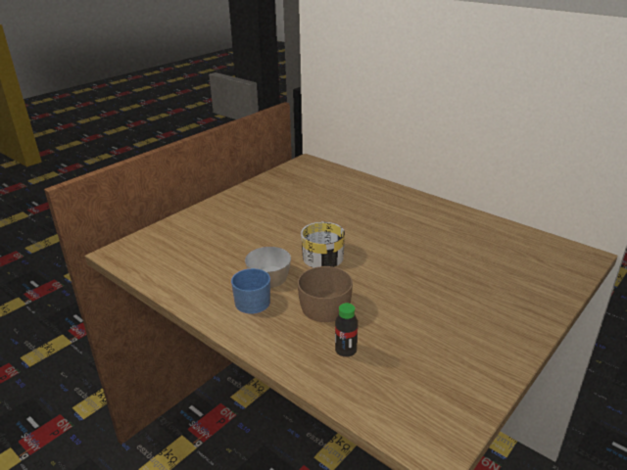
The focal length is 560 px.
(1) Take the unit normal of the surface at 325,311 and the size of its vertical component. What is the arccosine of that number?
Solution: About 84 deg.
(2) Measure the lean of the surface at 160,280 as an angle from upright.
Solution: About 90 deg.
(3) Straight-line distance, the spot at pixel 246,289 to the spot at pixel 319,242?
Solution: About 10 inches.
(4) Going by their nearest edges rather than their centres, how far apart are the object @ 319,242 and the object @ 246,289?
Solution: About 6 inches.
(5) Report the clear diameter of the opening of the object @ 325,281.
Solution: About 4 inches.
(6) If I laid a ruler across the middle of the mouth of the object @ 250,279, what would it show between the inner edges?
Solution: About 3 inches.
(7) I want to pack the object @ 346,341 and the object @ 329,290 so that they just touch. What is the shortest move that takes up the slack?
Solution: About 2 inches.
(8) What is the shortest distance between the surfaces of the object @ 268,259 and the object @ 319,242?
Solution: About 2 inches.
